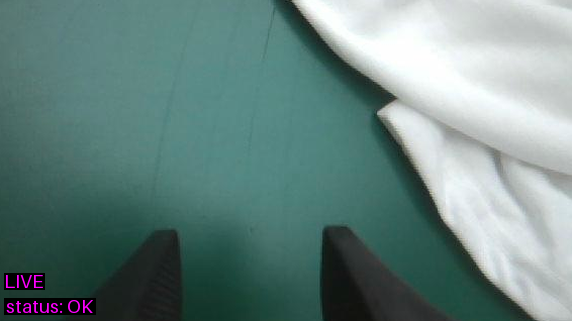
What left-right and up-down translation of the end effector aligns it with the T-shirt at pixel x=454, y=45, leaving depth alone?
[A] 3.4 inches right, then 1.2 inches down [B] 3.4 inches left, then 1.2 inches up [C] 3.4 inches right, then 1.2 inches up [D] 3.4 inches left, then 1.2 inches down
[C] 3.4 inches right, then 1.2 inches up
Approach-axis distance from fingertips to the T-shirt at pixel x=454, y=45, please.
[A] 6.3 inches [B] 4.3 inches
[B] 4.3 inches
